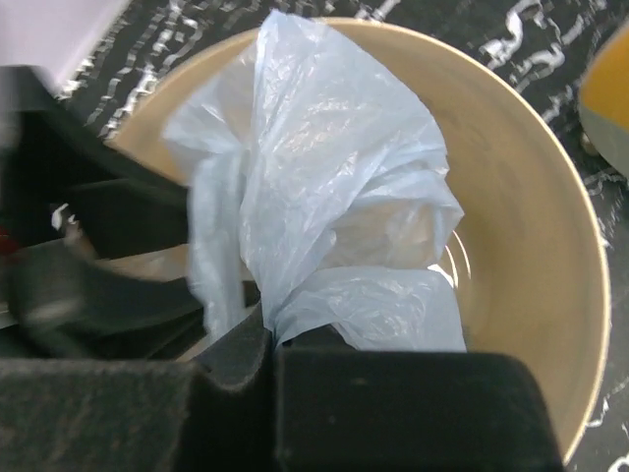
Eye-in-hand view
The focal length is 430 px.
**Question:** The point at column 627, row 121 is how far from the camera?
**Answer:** 26.9 centimeters

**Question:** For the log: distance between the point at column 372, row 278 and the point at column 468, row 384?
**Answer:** 9.3 centimeters

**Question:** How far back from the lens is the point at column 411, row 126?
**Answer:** 14.0 centimeters

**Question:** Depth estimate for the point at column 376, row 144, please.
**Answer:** 13.6 centimeters

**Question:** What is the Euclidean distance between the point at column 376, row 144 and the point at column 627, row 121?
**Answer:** 22.6 centimeters

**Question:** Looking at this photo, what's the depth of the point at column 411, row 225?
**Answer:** 14.1 centimeters

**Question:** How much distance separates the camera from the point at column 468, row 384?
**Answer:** 3.2 centimeters

